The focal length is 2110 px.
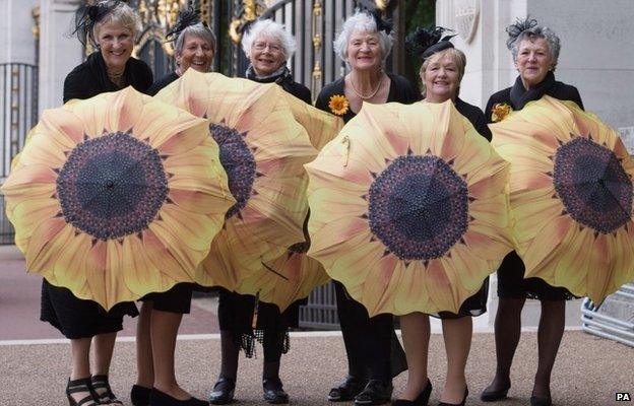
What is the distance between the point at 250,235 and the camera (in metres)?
8.53

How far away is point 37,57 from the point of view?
32440 mm

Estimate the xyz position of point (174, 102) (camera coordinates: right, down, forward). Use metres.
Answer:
(-0.59, -0.42, 8.69)

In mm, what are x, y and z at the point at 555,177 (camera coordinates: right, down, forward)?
(974, -106, 8607)

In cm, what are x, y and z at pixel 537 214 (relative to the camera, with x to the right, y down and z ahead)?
(89, 5, 848)

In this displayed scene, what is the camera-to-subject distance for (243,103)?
8.70 meters

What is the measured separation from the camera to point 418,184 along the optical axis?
8258mm

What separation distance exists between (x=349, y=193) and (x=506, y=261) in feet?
5.04

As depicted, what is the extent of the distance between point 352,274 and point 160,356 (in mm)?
1138

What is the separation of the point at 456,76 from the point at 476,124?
0.74 ft

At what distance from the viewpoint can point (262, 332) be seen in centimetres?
989

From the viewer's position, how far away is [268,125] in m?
8.69

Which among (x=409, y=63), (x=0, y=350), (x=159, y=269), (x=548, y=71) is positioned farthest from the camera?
(x=409, y=63)

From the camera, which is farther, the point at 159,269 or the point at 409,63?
the point at 409,63

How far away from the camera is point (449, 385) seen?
28.9 ft

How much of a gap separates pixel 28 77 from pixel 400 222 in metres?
24.4

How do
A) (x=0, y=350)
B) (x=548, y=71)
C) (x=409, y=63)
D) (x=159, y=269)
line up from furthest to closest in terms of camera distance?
1. (x=409, y=63)
2. (x=0, y=350)
3. (x=548, y=71)
4. (x=159, y=269)

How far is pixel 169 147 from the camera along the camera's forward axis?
822 centimetres

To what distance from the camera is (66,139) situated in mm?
8317

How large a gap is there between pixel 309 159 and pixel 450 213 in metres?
0.74

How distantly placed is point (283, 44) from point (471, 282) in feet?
6.66
